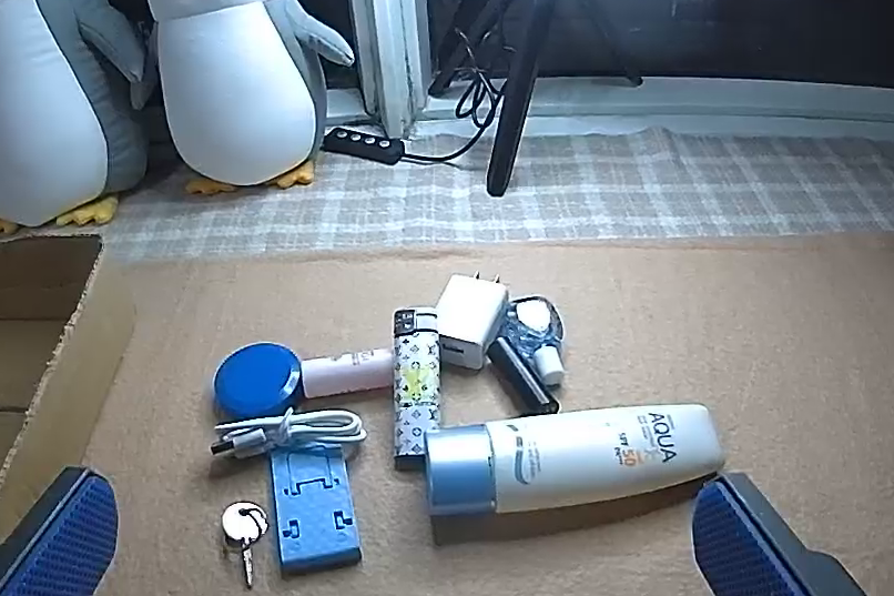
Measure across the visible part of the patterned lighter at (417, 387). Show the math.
Actual size ~ 8.6 cm
Opposite edges: (417, 307), (417, 466)
Size in the image = 466 - 307 = 159 px
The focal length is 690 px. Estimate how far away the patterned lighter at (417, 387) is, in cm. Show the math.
Depth = focal length * actual size / size in the image = 690 * 8.6 / 159 = 37.3 cm
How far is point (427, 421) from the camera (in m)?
0.339
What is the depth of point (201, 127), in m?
0.492
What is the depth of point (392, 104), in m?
0.562
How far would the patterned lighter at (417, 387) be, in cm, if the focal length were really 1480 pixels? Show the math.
Depth = focal length * actual size / size in the image = 1480 * 8.6 / 159 = 80.1 cm
